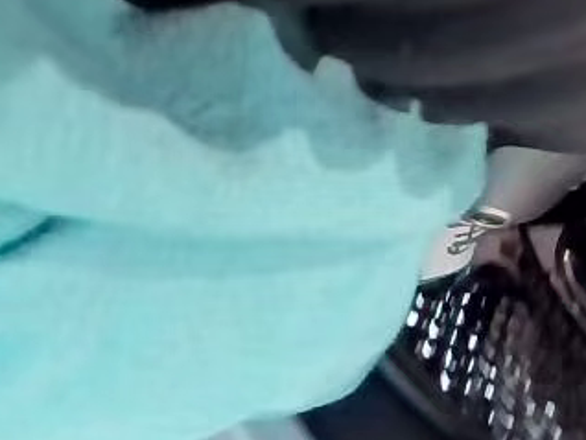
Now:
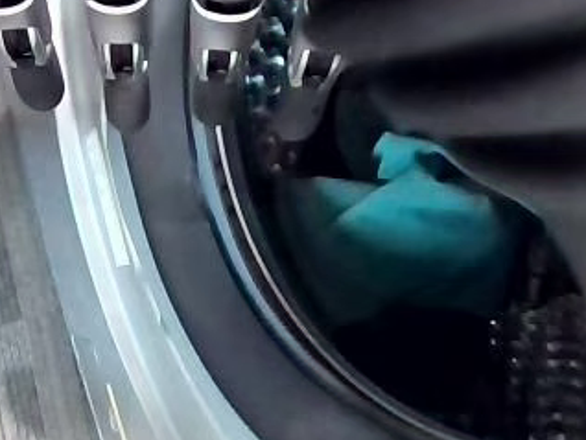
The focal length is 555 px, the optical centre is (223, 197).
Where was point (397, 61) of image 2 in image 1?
on the gripper
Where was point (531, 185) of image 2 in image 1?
on the gripper
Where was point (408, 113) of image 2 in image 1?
on the gripper
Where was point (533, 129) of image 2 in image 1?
on the gripper
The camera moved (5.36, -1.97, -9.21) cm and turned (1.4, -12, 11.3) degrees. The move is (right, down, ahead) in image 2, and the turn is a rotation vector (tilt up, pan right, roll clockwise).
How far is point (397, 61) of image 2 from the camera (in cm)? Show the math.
Match in image 1: it moves with the camera, so can't triangulate
Estimated depth ≈ 7.1 cm
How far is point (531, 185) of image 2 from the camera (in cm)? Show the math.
Match in image 1: it moves with the camera, so can't triangulate
Estimated depth ≈ 6.9 cm
